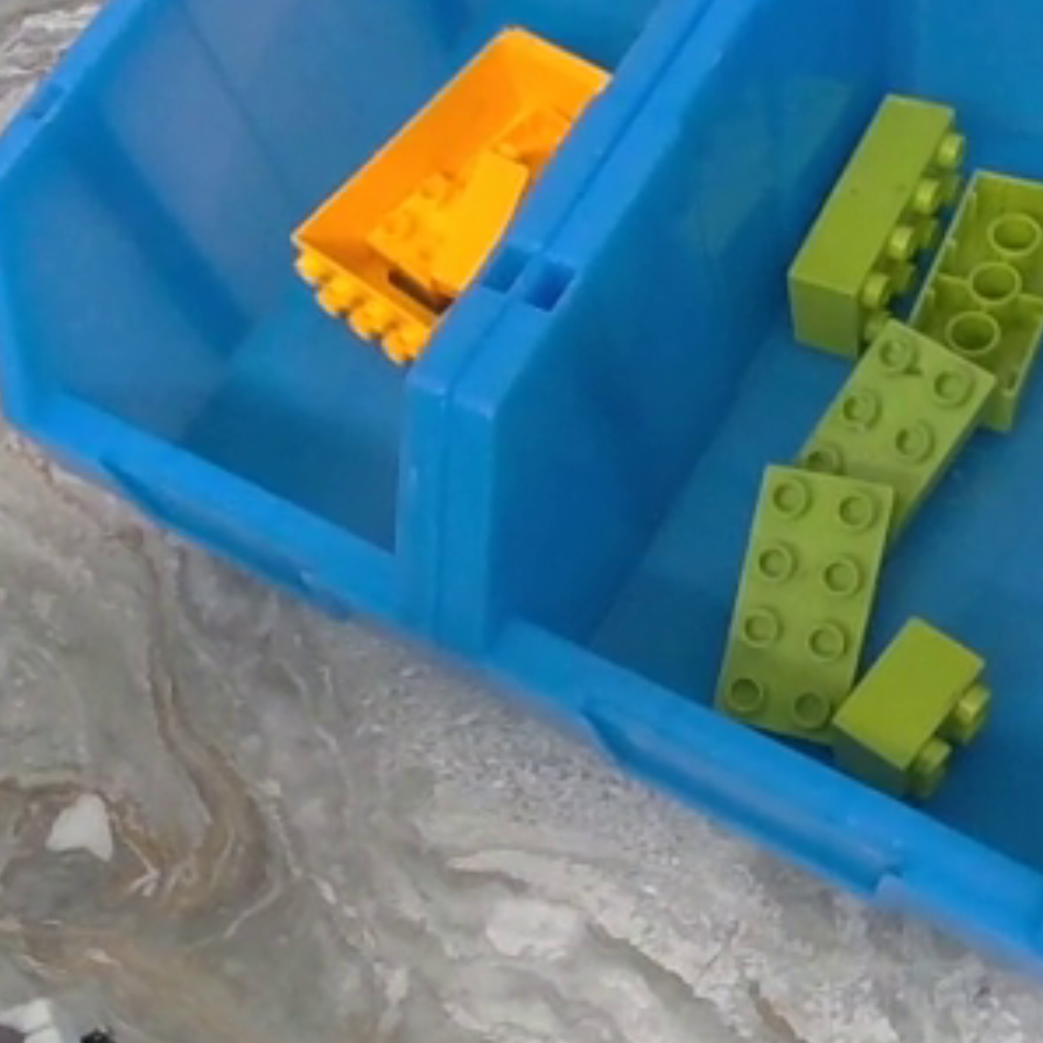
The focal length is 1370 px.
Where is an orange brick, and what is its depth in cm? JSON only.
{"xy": [453, 194], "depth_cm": 42.2}
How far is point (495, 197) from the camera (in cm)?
40.2
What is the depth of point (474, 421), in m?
0.275
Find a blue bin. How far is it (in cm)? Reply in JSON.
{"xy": [215, 411], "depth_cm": 43.0}
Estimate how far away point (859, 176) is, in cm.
36.2
